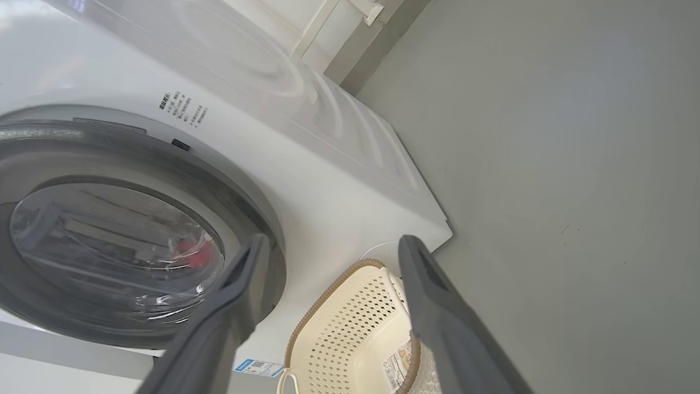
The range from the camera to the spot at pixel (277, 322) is 64 cm.
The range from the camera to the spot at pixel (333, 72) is 114 cm.
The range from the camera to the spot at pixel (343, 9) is 108 cm.
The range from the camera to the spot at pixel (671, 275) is 35 cm.
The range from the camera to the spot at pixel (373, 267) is 53 cm.
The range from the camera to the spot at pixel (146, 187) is 36 cm.
